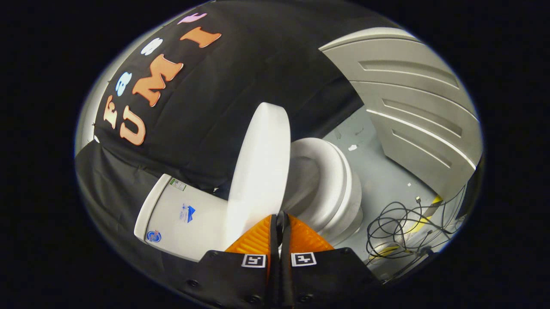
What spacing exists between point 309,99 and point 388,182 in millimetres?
764

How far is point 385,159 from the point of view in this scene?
481 mm

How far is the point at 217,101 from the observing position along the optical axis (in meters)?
0.767

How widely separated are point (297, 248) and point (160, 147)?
4.136 ft

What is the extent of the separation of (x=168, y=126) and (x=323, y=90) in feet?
3.799

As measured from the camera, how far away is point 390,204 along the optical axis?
0.356 m

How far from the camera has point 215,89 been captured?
2.344 feet

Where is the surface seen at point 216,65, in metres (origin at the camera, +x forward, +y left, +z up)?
(0.609, 0.386, 0.679)

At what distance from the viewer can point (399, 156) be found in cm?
34.8

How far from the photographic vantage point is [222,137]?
927 millimetres

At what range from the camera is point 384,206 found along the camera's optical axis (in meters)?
0.371

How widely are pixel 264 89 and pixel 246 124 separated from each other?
0.969 ft

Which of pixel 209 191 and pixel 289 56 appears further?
pixel 209 191

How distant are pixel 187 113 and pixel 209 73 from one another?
13.53 inches

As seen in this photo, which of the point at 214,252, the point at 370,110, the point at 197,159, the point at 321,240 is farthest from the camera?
the point at 197,159

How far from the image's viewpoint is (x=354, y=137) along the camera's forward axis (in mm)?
711

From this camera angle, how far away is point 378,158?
515mm

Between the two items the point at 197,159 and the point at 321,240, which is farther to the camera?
the point at 197,159

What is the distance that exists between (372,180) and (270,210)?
1.709ft

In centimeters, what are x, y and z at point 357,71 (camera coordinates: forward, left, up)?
(21.9, -18.0, 23.5)

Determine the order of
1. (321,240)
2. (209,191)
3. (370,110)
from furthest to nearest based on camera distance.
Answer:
(209,191) > (370,110) > (321,240)

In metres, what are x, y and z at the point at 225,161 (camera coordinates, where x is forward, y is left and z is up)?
(1.057, 0.421, -0.007)
